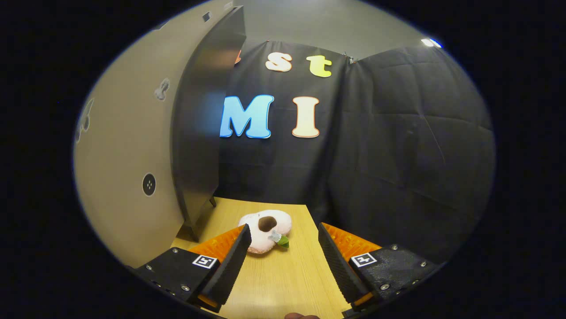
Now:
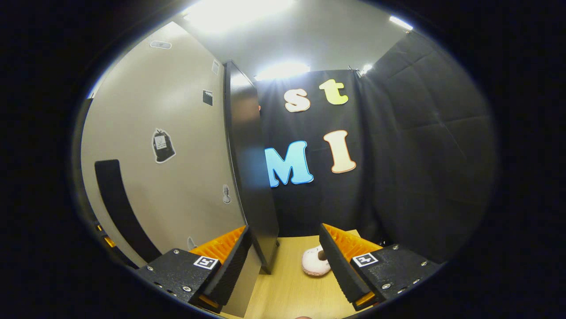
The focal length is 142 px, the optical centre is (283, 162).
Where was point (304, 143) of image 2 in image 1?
[271, 98]
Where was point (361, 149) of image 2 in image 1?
[328, 120]
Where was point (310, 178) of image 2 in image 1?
[267, 134]
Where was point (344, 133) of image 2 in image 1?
[315, 101]
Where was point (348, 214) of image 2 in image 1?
[299, 184]
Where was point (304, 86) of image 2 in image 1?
[292, 53]
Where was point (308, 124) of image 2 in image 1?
[282, 84]
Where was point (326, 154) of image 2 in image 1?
[291, 115]
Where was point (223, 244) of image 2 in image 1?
on the gripper
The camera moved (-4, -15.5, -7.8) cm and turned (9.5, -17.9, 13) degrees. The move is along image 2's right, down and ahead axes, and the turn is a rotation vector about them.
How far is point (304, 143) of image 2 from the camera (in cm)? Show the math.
Match in image 1: (271, 98)
Lens distortion: too large to triangulate
Depth by eye ≈ 92.4 cm
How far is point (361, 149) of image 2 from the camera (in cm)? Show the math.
Match in image 1: (328, 120)
Lens distortion: too large to triangulate
Depth by eye ≈ 84.9 cm
